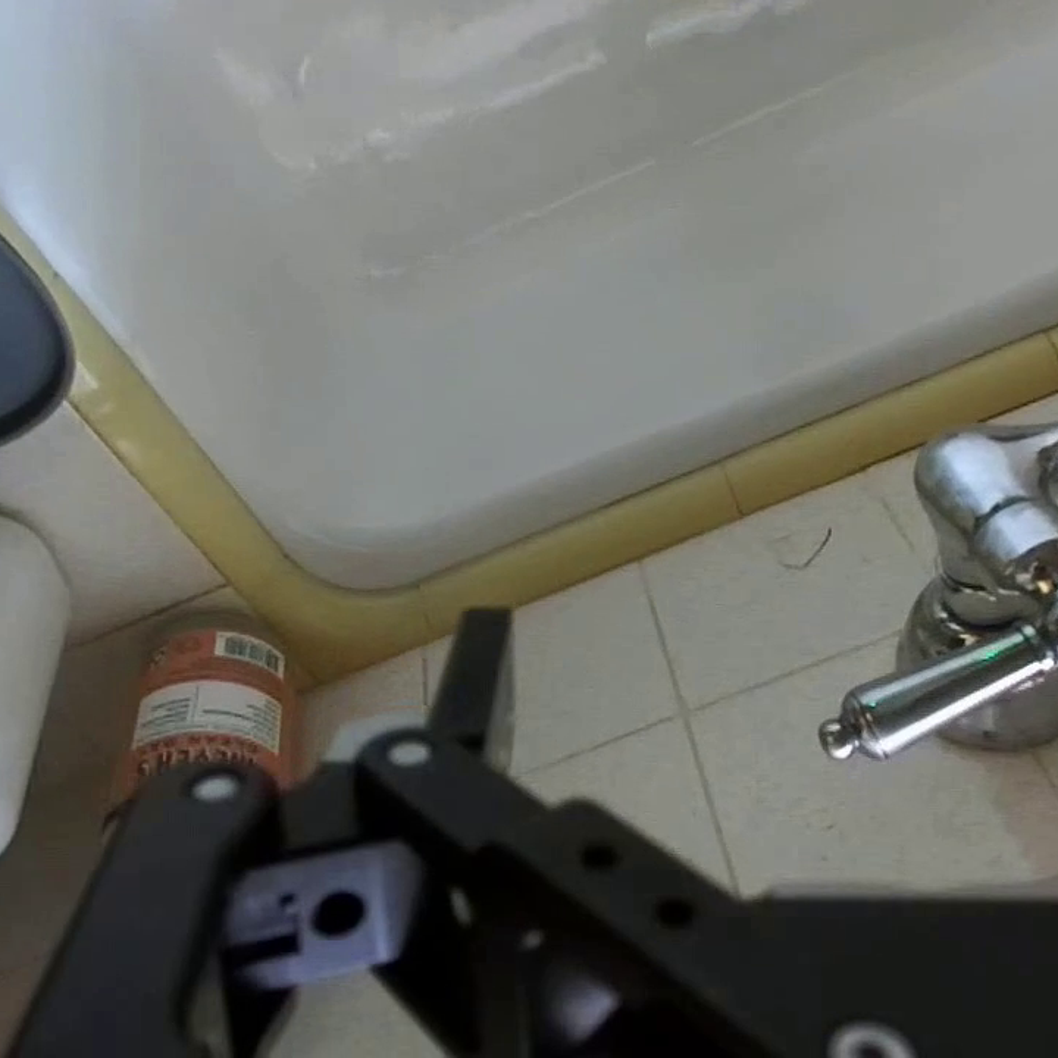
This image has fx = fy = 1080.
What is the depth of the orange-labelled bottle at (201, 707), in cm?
41.2
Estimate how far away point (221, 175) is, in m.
0.49
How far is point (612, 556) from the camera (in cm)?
49.0
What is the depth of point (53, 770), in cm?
50.9
